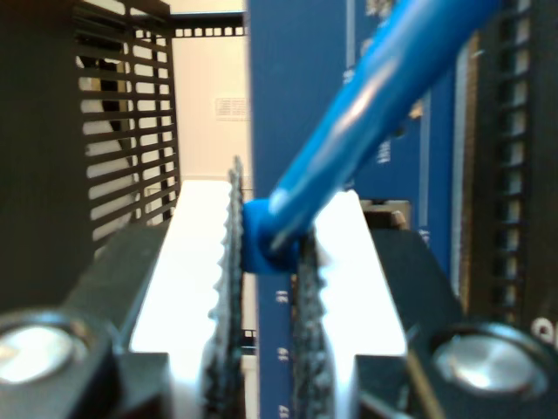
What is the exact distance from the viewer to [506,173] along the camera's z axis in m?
0.104

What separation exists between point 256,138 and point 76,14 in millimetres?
266

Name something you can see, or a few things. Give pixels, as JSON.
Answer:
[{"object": "cable", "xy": [384, 106]}]

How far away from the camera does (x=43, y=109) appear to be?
0.979ft

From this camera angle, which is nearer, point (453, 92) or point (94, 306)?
point (94, 306)

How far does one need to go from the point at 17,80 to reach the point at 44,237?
88 millimetres

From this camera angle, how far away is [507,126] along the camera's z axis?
0.103 metres

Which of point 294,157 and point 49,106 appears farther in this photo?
point 49,106

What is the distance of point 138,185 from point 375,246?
372mm

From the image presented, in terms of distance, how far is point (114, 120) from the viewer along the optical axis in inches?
15.20

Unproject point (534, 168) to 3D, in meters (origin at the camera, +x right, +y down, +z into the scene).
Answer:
(0.048, -0.008, 0.103)

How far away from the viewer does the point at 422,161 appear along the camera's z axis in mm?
112

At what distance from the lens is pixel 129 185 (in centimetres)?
42.0

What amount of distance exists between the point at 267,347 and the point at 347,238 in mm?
51

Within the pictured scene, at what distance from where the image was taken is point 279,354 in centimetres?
13.1

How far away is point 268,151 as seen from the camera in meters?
0.117

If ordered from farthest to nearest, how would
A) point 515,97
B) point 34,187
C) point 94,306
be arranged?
1. point 34,187
2. point 515,97
3. point 94,306

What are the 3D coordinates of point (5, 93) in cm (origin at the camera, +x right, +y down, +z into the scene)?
(-14.0, -5.7, 26.8)
